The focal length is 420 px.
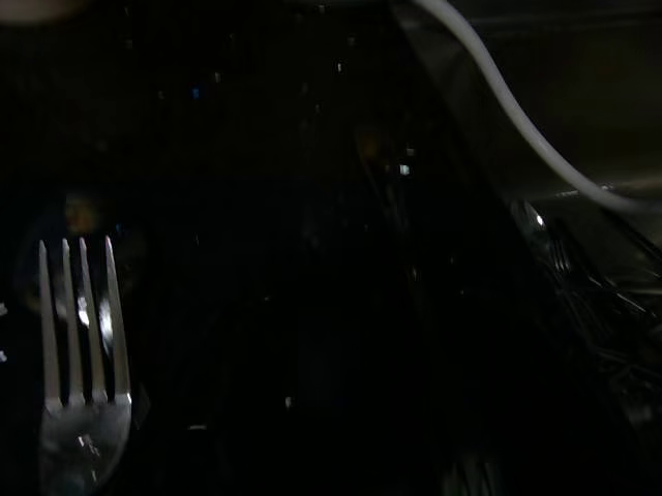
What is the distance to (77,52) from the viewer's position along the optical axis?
228 mm

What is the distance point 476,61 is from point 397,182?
0.190 m

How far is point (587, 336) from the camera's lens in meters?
0.414

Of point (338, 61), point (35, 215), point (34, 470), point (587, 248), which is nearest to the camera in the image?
point (34, 470)

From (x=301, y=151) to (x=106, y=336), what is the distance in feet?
0.370

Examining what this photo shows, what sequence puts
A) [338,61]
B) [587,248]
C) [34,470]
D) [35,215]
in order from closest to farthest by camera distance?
[34,470]
[35,215]
[338,61]
[587,248]

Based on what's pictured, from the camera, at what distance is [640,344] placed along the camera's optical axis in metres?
0.409

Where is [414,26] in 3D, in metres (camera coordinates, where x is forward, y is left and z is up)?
(0.304, -0.060, 0.163)

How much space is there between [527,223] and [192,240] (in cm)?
42.6

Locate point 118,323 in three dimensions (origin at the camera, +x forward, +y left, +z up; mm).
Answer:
(132, 68, -24)

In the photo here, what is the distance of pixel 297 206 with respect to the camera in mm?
175

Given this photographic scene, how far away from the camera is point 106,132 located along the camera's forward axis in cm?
19.3

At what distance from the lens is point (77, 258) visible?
144 millimetres

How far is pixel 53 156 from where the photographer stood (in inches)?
7.21

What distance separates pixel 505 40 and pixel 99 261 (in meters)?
0.334

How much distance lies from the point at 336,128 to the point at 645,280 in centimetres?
42.6

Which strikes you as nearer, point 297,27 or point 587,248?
point 297,27

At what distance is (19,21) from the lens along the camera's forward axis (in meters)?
0.234

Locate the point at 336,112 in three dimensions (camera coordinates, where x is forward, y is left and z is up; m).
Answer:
(0.214, -0.002, 0.070)

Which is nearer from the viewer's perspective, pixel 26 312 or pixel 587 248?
pixel 26 312

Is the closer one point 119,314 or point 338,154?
point 119,314

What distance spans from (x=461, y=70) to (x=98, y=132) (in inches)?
10.13

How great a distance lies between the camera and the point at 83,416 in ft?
0.380
